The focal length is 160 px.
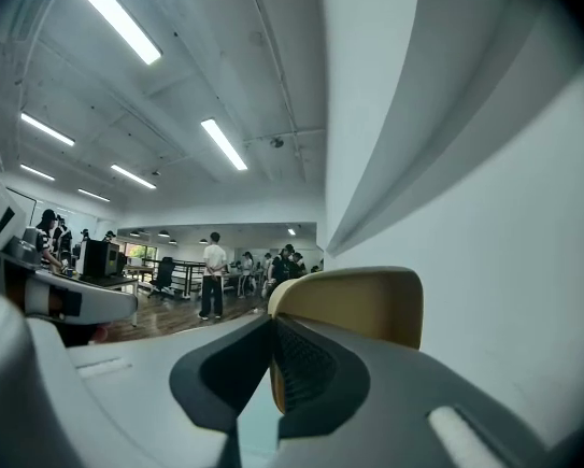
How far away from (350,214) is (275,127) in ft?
6.485

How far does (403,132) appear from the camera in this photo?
1.168ft

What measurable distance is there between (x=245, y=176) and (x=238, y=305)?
3279 millimetres

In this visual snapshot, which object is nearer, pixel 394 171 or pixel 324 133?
pixel 394 171

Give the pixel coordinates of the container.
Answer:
(362, 305)

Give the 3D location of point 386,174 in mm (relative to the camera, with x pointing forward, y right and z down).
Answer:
(569, 366, -227)

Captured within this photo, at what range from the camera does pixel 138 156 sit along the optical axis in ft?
9.155

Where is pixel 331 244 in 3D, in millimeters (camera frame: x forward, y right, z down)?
(2349, 582, 155)

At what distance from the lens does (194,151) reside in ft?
9.198

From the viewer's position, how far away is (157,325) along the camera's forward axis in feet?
6.295

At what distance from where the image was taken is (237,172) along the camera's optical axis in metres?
3.600

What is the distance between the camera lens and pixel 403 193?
22.23 inches

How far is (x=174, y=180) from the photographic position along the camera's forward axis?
3.994 metres

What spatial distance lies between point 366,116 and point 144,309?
4.248 m

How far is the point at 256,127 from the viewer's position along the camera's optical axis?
2182 millimetres

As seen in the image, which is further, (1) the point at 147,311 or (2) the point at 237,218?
(2) the point at 237,218

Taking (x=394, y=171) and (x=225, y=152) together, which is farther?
(x=225, y=152)

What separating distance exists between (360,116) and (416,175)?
11.46 inches
